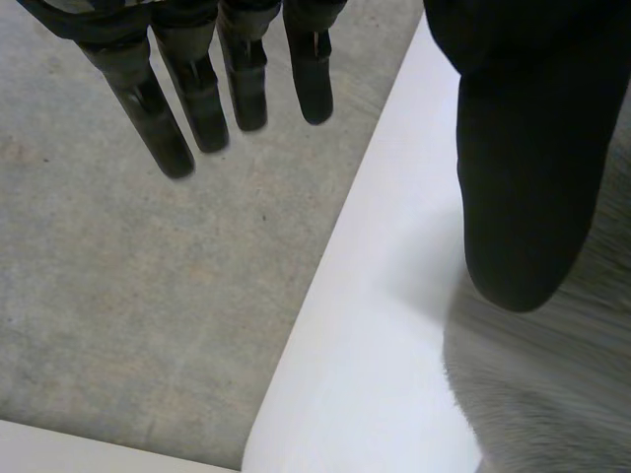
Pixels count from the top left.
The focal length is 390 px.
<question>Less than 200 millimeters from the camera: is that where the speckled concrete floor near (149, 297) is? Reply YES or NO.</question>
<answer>NO</answer>
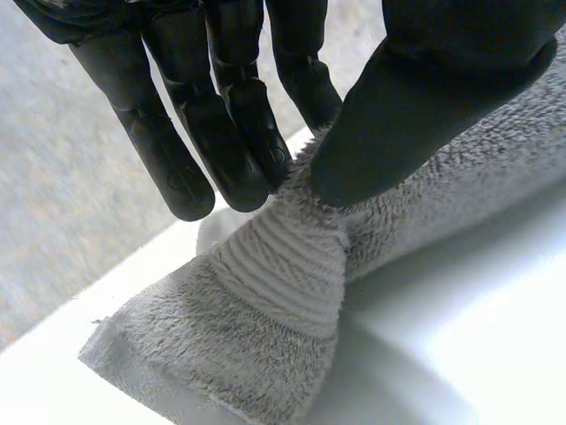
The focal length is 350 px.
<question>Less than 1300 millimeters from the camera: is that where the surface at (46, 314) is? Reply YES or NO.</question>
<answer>YES</answer>
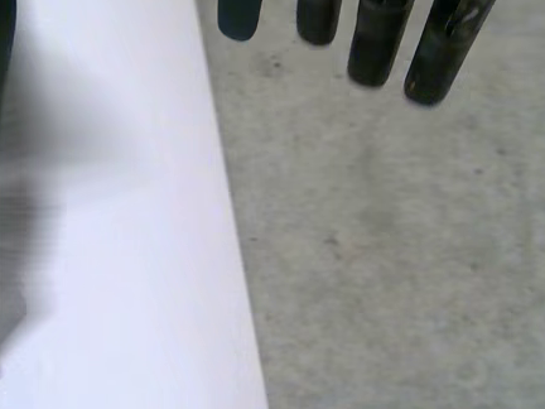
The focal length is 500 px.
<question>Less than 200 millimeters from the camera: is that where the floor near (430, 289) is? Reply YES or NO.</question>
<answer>NO</answer>
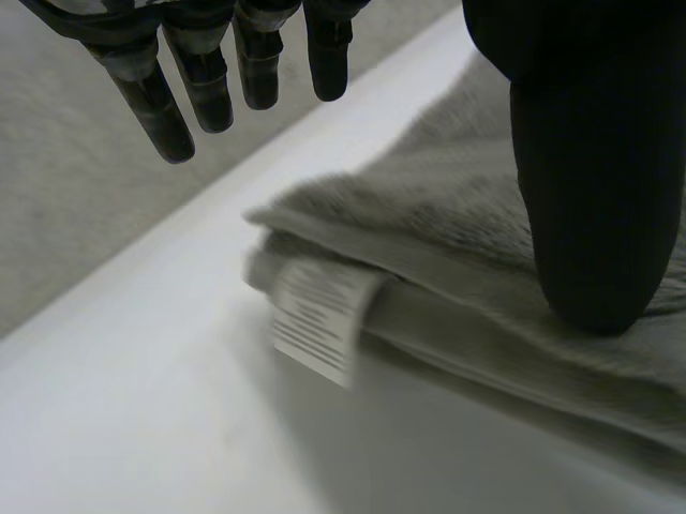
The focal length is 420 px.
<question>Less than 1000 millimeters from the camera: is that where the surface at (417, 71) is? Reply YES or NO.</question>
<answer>YES</answer>
